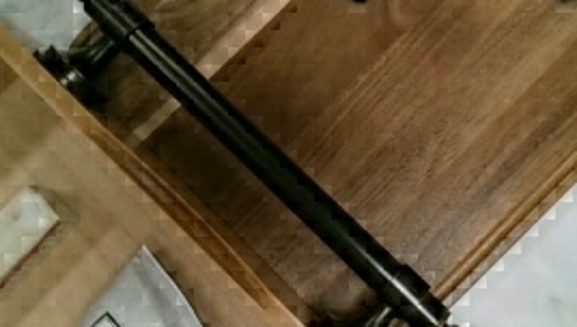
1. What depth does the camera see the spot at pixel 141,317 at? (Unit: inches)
Looks like 16 inches.
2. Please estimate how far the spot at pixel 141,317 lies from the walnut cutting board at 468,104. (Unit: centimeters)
~25 centimeters
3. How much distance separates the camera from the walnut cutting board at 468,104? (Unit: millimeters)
It's about 439 millimeters away.
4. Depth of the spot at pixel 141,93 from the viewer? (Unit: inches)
Its depth is about 18 inches.
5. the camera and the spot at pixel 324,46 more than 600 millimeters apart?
no
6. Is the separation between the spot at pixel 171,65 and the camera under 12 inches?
no
